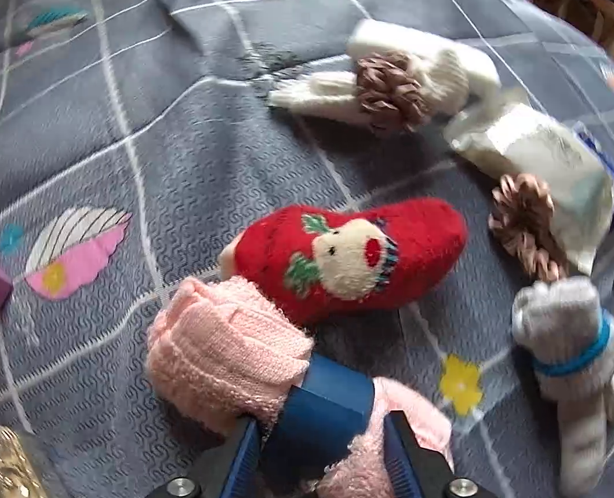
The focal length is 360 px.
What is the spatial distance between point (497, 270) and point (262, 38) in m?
0.22

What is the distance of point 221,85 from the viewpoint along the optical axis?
0.624ft

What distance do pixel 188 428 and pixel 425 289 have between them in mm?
118

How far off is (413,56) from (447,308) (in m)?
0.14

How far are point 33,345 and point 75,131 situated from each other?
5.20 inches

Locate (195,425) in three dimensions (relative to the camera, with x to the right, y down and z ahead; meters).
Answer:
(-0.048, 0.071, 0.129)

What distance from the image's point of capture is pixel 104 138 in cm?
18.3

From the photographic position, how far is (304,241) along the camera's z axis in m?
0.13

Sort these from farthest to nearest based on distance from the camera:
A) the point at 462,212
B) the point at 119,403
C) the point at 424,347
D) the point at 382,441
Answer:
the point at 462,212
the point at 424,347
the point at 119,403
the point at 382,441

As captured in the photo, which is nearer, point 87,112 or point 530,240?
point 530,240

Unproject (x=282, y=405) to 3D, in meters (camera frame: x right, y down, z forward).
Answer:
(-0.008, 0.049, 0.105)

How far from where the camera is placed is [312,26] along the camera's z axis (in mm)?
233

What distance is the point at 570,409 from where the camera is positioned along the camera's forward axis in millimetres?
129

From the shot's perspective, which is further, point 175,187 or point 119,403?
point 175,187

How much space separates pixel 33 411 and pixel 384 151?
0.750 ft

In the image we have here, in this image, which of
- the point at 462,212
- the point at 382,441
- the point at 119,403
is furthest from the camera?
the point at 462,212

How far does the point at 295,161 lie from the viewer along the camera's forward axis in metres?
0.18

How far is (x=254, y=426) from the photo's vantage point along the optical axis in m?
0.10

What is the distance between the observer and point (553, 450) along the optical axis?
0.14m

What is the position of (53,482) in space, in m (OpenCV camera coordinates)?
(-0.123, 0.099, 0.108)

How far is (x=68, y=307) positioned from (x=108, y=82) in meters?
0.16

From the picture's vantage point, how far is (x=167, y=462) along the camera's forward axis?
0.398 feet

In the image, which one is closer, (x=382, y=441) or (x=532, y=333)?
(x=382, y=441)
